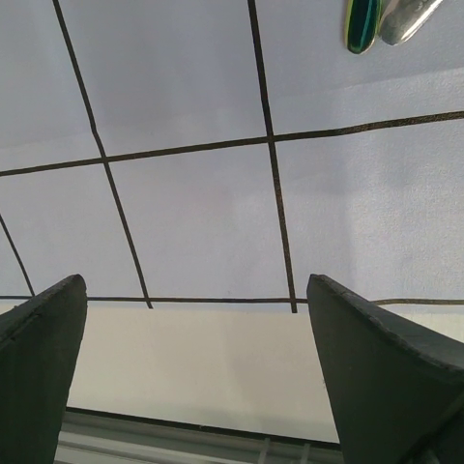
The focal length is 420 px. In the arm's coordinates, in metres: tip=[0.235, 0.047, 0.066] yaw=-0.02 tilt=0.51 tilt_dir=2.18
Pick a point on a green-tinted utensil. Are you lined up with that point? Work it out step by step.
Green-tinted utensil: pixel (354, 39)
Going straight down, the gripper lands at: (235, 217)
Offset right in the image ~ 0.042 m
Offset up in the image ~ 0.079 m
Image right, in the arm's axes = (cos(yaw), sin(yaw)) = (cos(-0.02), sin(-0.02)) = (1.000, -0.020)
Image up, in the arm's axes = (-sin(yaw), cos(yaw)) = (0.020, 1.000)
Move = offset right * image right + offset up * image up = 0.042 * (1.000, -0.020) + 0.079 * (0.020, 1.000) = (0.044, 0.078) m
Goal = tip + move = (0.235, 0.047) + (0.044, 0.078) = (0.279, 0.125) m
Length of the move = sqrt(0.044**2 + 0.078**2) = 0.090 m
Lined up (within 0.02 m)? 0.090 >= 0.02, so no
